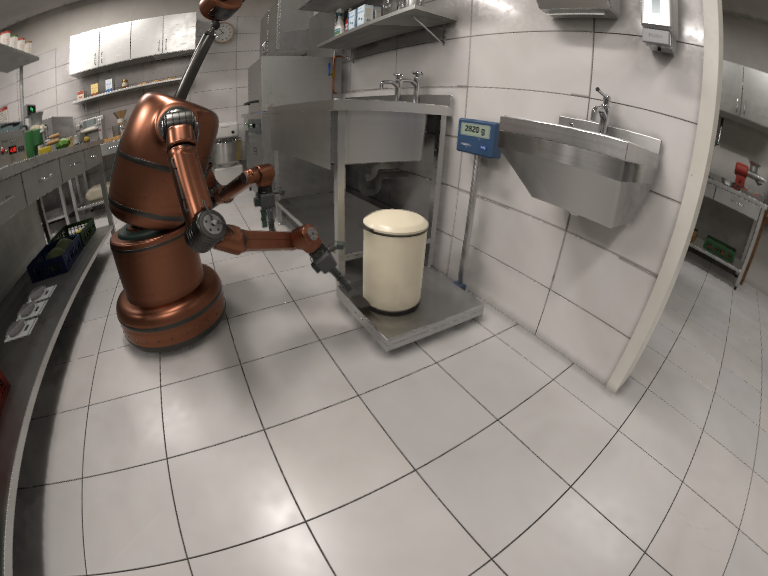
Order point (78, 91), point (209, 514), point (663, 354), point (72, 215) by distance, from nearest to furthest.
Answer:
point (209, 514) < point (663, 354) < point (78, 91) < point (72, 215)

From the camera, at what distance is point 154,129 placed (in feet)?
2.698

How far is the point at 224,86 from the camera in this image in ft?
11.235

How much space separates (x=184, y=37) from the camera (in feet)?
8.494

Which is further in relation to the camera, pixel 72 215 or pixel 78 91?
pixel 72 215

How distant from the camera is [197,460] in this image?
30.69 inches

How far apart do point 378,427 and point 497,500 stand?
1.364 feet

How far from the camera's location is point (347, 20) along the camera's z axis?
169.4cm

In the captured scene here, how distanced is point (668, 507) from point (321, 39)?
349.4 centimetres

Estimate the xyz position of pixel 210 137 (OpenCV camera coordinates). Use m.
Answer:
(-0.626, -0.543, 1.010)

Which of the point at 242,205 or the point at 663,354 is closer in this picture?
the point at 663,354

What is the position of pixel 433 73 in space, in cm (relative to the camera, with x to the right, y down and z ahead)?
(25.7, -111.4, 147.8)

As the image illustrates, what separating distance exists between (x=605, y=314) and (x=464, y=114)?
3.530 feet

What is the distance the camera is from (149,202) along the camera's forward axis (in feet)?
3.038

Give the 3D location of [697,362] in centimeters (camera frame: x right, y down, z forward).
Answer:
(161.7, 38.4, 115.5)

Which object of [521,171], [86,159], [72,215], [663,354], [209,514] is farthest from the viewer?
[72,215]

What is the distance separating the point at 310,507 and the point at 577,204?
3.630 feet

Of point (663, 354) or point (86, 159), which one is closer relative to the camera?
point (663, 354)

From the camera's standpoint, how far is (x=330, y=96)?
2.286 metres

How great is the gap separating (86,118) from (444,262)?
4521 millimetres

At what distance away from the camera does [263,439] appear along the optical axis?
2.896 feet

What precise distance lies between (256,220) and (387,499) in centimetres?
236.8

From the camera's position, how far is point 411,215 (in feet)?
4.076
